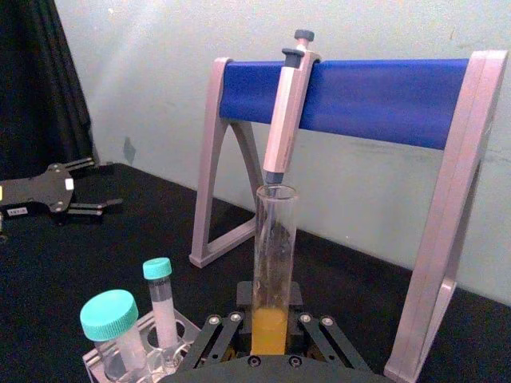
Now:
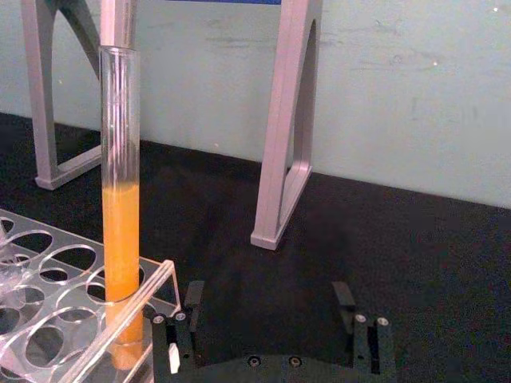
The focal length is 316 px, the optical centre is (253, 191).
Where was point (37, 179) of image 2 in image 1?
[190, 256]
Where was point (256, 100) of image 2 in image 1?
[396, 203]
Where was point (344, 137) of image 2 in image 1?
[502, 258]
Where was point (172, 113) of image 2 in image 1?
[307, 202]
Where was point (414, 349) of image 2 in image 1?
out of view
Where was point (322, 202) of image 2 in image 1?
[470, 333]
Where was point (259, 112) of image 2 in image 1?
[398, 215]
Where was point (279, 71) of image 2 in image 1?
[437, 211]
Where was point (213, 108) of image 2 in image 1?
[349, 204]
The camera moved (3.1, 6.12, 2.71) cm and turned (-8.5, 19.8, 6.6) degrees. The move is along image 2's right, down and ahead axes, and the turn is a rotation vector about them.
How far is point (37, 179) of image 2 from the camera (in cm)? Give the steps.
Same point in image 1: (190, 256)
Lens distortion: small
With the camera's turn undone = (190, 256) rotated by (8.5, -19.8, -6.6) degrees = (72, 228)
Disparity in y = 228 - 179 = 49 px
Pixels from centre = 228 - 191 = 37 px
Depth = (focal length × move down - pixels from centre × move ahead) / disparity = (316 × 6.12 - 37 × 2.71) / 49 = (1933.92 - 100.27) / 49 = 1833.65 / 49 = 37.4 cm
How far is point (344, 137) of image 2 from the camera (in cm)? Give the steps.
Same point in image 1: (502, 258)
Lens distortion: small
With the camera's turn undone = (502, 258) rotated by (8.5, -19.8, -6.6) degrees = (359, 185)
Disparity in y = 185 - 137 = 48 px
Pixels from centre = 185 - 191 = -6 px
Depth = (focal length × move down - pixels from centre × move ahead) / disparity = (316 × 6.12 - (-6) × 2.71) / 48 = (1933.92 - (-16.26)) / 48 = 1950.18 / 48 = 40.6 cm
